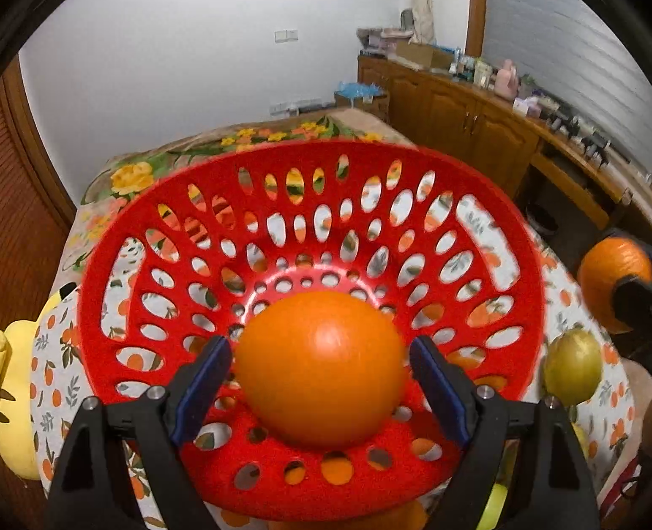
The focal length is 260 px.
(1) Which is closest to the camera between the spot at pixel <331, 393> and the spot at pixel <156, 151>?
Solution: spot at pixel <331, 393>
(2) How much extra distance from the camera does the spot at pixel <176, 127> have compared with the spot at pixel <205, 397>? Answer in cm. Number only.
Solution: 140.0
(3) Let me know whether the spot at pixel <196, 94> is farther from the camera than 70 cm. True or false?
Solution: True
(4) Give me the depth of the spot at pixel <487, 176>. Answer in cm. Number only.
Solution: 112.2
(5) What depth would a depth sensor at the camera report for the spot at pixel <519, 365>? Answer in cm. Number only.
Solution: 8.0
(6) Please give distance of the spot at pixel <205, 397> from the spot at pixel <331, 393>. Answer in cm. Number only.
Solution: 4.5
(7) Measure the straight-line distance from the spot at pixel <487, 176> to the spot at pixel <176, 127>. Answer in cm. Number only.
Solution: 205.5
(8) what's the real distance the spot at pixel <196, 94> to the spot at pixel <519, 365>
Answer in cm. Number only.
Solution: 204.9
